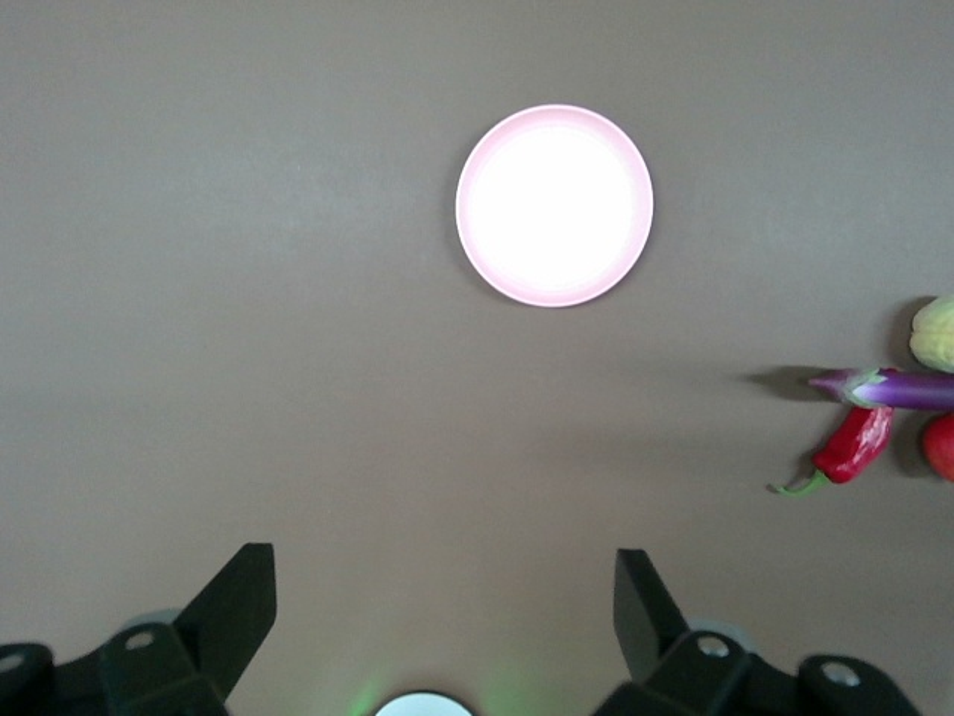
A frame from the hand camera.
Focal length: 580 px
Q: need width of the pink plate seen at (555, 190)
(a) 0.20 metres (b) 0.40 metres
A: (a)
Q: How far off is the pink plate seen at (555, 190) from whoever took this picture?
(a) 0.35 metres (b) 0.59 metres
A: (b)
